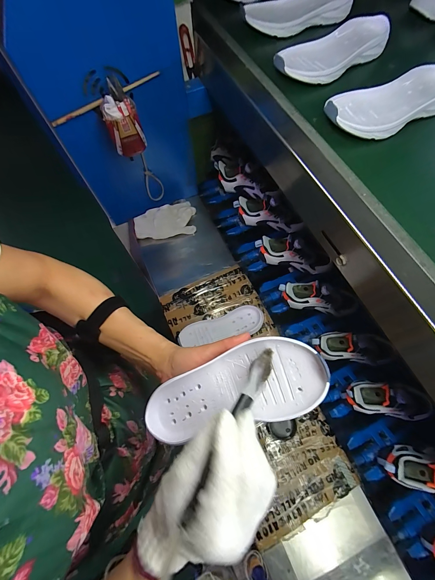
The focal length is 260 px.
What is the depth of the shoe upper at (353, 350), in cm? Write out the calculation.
Endpoints: (310, 343), (396, 353)
Physical size ≈ 20.6 cm
Size in pixels = √((396 − 310)² + (353 − 343)²) = 87 px
Depth = focal length × physical size / size in pixels = 260 × 20.6 / 87 = 61.6 cm
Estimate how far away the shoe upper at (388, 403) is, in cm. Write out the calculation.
Endpoints: (343, 392), (433, 407)
Physical size ≈ 20.3 cm
Size in pixels = √((433 − 343)² + (407 − 392)²) = 91 px
Depth = focal length × physical size / size in pixels = 260 × 20.3 / 91 = 58.0 cm
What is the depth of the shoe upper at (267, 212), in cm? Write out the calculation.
Endpoints: (237, 212), (303, 223)
Physical size ≈ 19.7 cm
Size in pixels = √((303 − 237)² + (223 − 212)²) = 67 px
Depth = focal length × physical size / size in pixels = 260 × 19.7 / 67 = 76.4 cm
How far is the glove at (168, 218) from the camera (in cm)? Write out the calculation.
Endpoints: (134, 223), (196, 213)
Physical size ≈ 18.4 cm
Size in pixels = √((196 − 134)² + (223 − 213)²) = 63 px
Depth = focal length × physical size / size in pixels = 260 × 18.4 / 63 = 75.9 cm
